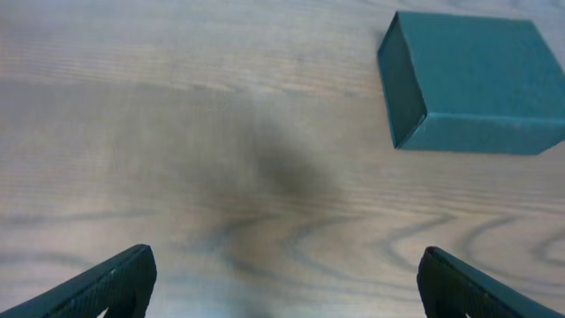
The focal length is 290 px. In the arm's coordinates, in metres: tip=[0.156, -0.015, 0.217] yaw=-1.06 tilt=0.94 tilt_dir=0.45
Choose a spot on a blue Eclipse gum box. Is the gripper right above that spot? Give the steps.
Blue Eclipse gum box: pixel (473, 78)
Going straight down, the gripper lands at: (264, 294)
Gap right in the image ≈ 0.242 m
Gap up in the image ≈ 0.233 m
Image right, in the arm's axes = (cos(yaw), sin(yaw)) = (cos(-1.06), sin(-1.06)) = (0.489, -0.872)
Image up, in the arm's axes = (-sin(yaw), cos(yaw)) = (0.872, 0.489)
Move = gap right · image right + gap up · image up = 0.242 · (0.489, -0.872) + 0.233 · (0.872, 0.489) = (0.322, -0.097) m
Goal = tip + move = (0.156, -0.015) + (0.322, -0.097) = (0.478, -0.112) m
Distance to move = √(0.322² + (-0.097)²) = 0.336 m
Lined up (within 0.02 m)? 0.336 ≥ 0.02, so no
